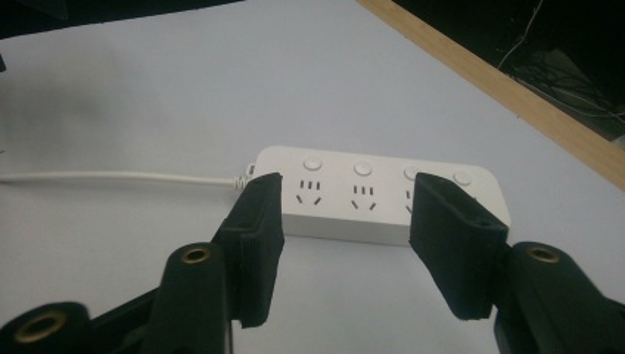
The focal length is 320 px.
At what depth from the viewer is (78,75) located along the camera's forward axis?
35.8cm

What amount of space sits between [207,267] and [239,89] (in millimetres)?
334

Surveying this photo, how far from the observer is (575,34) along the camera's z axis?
1665 mm

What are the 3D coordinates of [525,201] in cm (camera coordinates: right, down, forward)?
(20.1, 2.3, 30.0)

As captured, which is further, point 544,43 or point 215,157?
point 544,43

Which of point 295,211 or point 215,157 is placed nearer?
point 295,211

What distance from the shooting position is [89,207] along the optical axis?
25.8 cm

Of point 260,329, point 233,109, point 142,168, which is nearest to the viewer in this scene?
point 260,329

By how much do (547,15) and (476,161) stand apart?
200.5 cm

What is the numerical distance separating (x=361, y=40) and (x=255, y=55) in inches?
6.08

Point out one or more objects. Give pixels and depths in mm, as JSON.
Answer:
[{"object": "power strip", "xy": [383, 198], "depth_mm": 248}]

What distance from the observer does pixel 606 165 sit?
34.4cm

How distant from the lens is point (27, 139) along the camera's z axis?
0.295m

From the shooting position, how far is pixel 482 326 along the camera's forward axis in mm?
225

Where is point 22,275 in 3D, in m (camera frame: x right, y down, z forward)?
(-0.200, 0.068, 0.220)

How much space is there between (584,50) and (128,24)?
2111 mm

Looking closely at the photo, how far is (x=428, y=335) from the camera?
219mm

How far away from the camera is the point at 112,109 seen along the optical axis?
32.9cm
